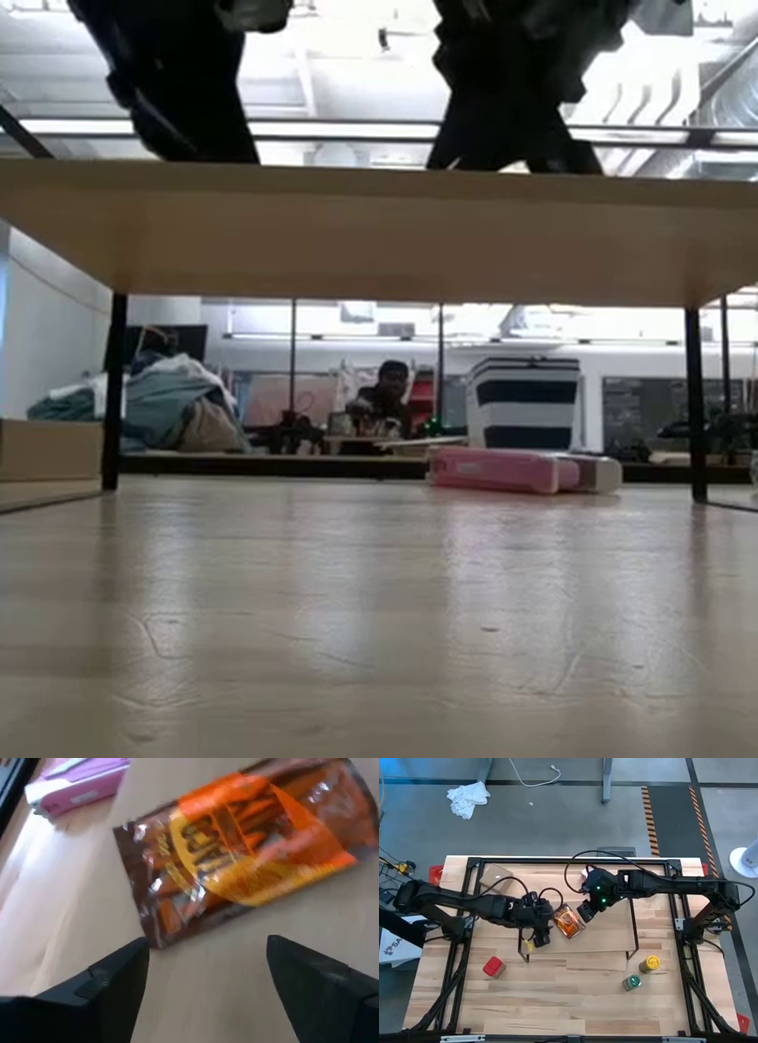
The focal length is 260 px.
What's the extra depth of the pink-purple packet at (78,781) beyond point (112,845) in cm? Answer in JSON. Answer: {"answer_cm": 17}
Need depth of point (62,973) from the camera. (in cm) Answer in JSON. Answer: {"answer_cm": 14}
What's the distance to point (205,856) from the camera position in cm? Answer in JSON. Answer: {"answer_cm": 14}
Tell me how far into the scene point (180,977) sits, measured from the camera. (in cm) Answer in JSON. Answer: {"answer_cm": 13}
Camera distance of point (32,878) in cm? Answer in JSON. Answer: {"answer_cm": 33}
Estimate the distance from the camera to point (160,1016). (in cm) Answer in JSON. Answer: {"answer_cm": 13}
I'm checking: point (24,850) further than 70 cm from the camera? Answer in JSON. Answer: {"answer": false}
